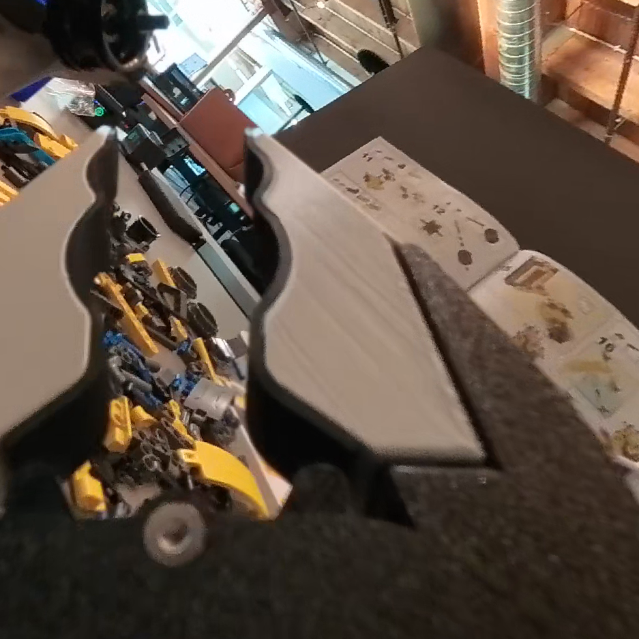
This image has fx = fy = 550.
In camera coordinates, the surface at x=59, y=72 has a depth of 179 mm.
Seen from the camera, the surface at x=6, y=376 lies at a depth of 68 mm.
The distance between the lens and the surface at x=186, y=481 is 290 mm.
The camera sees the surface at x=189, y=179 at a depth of 2491 mm.
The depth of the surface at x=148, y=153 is 813 mm.
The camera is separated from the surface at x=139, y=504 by 252 mm.
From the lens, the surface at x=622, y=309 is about 549 mm away.
